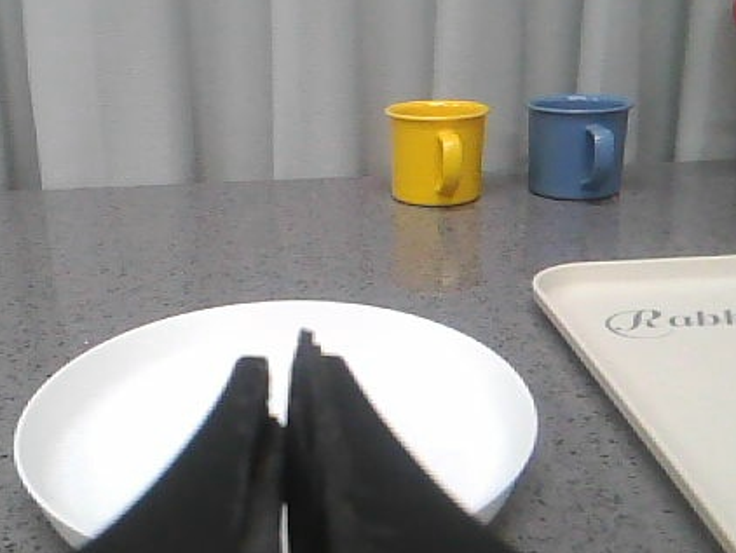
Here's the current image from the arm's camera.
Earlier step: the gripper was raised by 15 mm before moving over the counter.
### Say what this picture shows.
A dark gripper reaches over a white dish on a speckled grey surface, with two mugs and a cream tray nearby.

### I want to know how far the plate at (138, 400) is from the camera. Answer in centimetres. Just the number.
35.4

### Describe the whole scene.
A shallow white dish sits in the foreground on a speckled grey countertop, with the dark jaws of a gripper in front of it. A yellow mug and a blue mug stand further back, and part of a cream tray with lettering on it is at the right. Pale grey curtains hang behind everything.

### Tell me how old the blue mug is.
The photo can't show how old the blue mug is.

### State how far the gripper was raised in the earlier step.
It was raised by 15 mm.

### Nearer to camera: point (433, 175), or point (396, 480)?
point (396, 480)

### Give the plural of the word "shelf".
The plural of "shelf" is "shelves".

